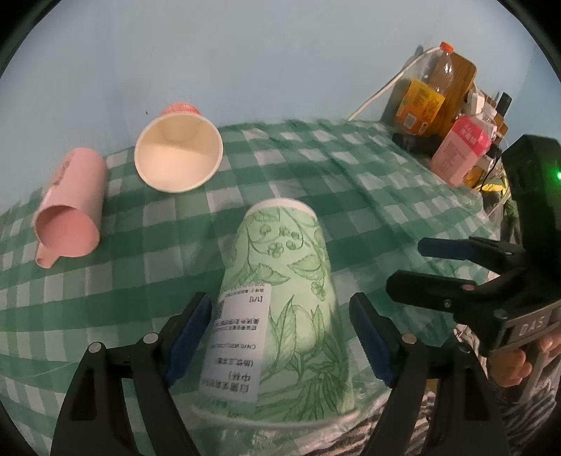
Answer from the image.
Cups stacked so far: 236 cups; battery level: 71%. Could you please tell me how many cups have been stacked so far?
So far, 236 cups have been stacked.

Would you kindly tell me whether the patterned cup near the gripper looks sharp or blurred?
Slightly soft, but clearly visible.

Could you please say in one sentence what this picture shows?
The picture shows a black gripper around a leaf-patterned paper cup over a striped table, with two other cups and some bottles and containers nearby.

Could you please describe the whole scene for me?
A black gripper is positioned around an upside-down paper cup with a green leaf pattern, above a table with green stripes. Two plain pinkish cups lie on their sides to the left. At the upper right there are a bottle with an orange label, a pink container and other items, with a dark mechanical device and part of a hand at the right edge.

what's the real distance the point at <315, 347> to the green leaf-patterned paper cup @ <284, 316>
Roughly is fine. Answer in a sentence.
The actual distance between the point at <315, 347> and the green leaf-patterned paper cup @ <284, 316> is close to 18 mm.

